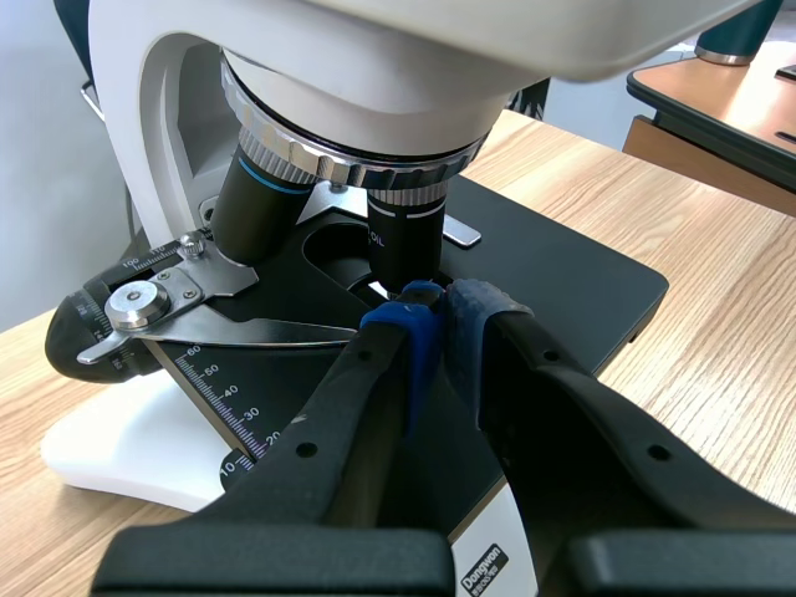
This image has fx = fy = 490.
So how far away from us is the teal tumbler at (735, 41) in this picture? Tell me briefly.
Close to 79.7 centimeters.

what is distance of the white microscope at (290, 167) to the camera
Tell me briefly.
Roughly 11.5 centimeters.

